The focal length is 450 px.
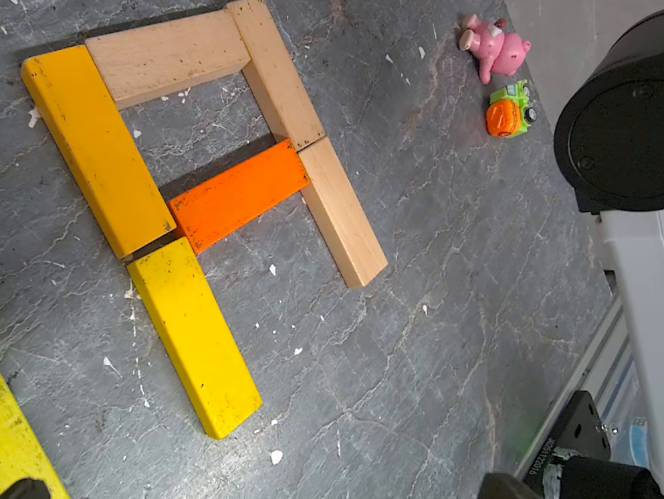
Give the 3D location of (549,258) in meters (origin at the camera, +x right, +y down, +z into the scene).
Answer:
(0.211, 0.008, 0.489)

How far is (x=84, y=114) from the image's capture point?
0.619 feet

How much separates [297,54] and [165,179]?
13.4 centimetres

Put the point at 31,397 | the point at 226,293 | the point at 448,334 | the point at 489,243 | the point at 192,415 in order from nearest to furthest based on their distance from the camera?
the point at 31,397, the point at 192,415, the point at 226,293, the point at 448,334, the point at 489,243

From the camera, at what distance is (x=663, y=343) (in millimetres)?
279

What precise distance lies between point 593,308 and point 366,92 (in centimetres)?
36.0

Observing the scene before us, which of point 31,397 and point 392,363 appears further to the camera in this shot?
point 392,363

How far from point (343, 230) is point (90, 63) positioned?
16.4 cm

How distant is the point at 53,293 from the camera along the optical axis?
18.1 cm

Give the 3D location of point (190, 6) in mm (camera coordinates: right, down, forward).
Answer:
(-83, -132, 253)

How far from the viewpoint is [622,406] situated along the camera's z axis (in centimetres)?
53.4

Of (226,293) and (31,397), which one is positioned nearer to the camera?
(31,397)

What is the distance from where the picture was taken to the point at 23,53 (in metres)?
0.188

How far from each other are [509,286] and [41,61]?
39.2cm

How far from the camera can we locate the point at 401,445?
30.9cm

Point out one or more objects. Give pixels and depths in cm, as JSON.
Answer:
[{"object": "orange crossbar", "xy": [240, 193], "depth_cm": 23.9}]

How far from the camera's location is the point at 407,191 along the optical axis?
0.358 meters

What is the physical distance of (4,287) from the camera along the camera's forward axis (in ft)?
0.553
